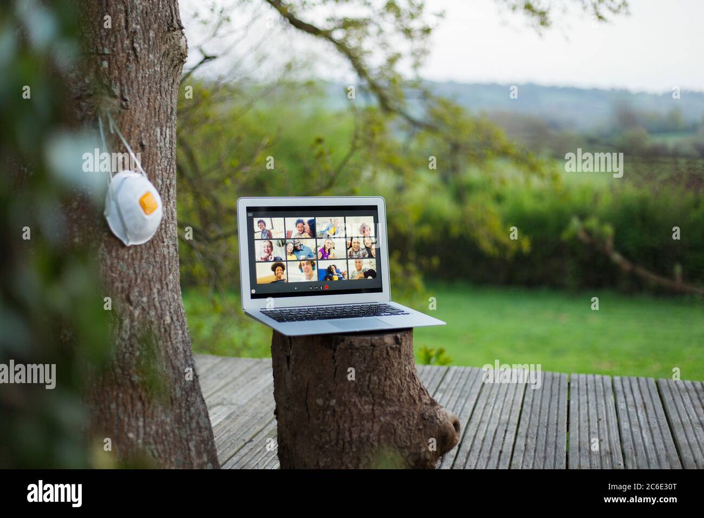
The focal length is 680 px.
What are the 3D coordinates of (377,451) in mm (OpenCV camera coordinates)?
(78, 600, 2111)

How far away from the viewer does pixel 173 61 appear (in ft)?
7.04

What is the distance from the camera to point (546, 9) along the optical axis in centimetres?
371

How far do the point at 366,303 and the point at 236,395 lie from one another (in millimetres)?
1434

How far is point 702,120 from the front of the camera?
7258 millimetres

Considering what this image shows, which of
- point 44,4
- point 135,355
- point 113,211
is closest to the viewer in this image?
point 44,4

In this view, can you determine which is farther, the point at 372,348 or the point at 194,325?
the point at 194,325

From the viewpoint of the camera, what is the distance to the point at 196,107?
4.23 metres

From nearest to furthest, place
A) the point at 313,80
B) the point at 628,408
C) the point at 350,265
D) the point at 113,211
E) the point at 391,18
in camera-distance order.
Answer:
1. the point at 113,211
2. the point at 350,265
3. the point at 628,408
4. the point at 391,18
5. the point at 313,80

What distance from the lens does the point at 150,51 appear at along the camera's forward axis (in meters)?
2.03

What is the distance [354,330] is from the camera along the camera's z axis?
6.61 feet

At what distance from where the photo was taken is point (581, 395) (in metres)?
3.53

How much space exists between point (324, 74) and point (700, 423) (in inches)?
146

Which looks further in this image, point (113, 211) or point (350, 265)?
point (350, 265)

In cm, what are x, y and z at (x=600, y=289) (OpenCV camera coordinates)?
(294, 36, 800)

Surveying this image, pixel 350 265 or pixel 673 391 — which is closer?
pixel 350 265

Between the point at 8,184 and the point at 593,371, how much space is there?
6.04 metres

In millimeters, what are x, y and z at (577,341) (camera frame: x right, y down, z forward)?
(2355, 859, 7090)

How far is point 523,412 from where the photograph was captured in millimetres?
3275

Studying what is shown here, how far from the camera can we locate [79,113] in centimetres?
177

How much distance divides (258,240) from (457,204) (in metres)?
6.10

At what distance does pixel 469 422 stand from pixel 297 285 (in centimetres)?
128

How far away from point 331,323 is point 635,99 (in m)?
6.99
